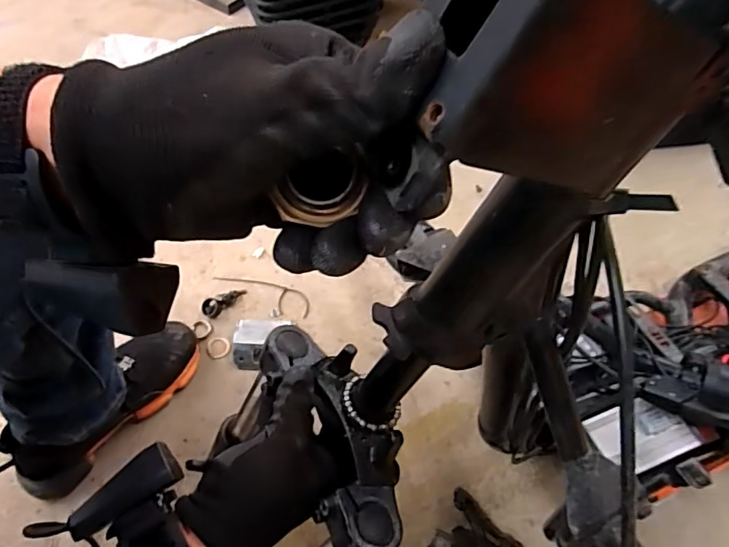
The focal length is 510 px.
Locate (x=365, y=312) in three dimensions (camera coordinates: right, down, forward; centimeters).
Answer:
(0.0, 6.0, 80.2)

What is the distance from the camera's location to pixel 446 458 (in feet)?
2.201

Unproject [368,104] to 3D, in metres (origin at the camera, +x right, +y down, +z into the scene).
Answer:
(0.001, -0.052, 0.158)

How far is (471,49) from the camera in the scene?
15.0 cm

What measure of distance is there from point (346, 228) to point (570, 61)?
0.090 m

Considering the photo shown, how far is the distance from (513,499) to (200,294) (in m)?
0.531

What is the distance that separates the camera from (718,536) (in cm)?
63.6

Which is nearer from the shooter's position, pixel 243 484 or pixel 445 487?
pixel 243 484

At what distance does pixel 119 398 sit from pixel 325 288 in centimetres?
34.1

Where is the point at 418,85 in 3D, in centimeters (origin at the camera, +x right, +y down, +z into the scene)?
(1.6, -5.7, 15.7)

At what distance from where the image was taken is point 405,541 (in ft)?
2.032

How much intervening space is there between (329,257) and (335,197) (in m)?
0.027

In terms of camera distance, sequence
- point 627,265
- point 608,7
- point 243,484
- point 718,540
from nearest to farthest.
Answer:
point 608,7 < point 243,484 < point 718,540 < point 627,265

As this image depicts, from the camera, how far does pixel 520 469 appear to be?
2.218ft

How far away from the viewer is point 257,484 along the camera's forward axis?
314 mm

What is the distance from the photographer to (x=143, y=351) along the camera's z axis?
0.674 m

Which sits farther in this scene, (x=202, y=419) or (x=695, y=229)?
(x=695, y=229)

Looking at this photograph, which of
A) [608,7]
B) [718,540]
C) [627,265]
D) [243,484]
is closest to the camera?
[608,7]

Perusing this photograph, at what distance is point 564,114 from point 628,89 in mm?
26

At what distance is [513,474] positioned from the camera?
0.673 m

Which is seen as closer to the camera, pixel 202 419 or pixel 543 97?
pixel 543 97

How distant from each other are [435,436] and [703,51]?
586 millimetres

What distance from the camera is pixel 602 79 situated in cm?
16.6
